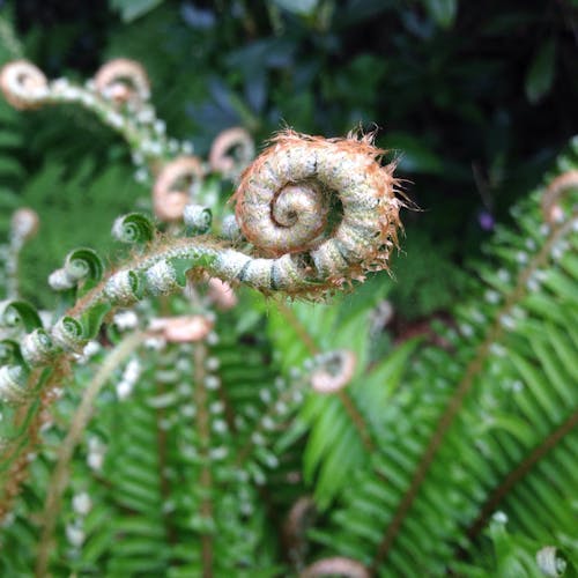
1. What depth does the camera see the spiral shape at 321,204 at? Report lengths in inches. Return JSON.
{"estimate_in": 10.4}
2. Not the length, the width: how wide is the spiral shape at 321,204? Report lengths in inches. Return JSON.
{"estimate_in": 1.4}
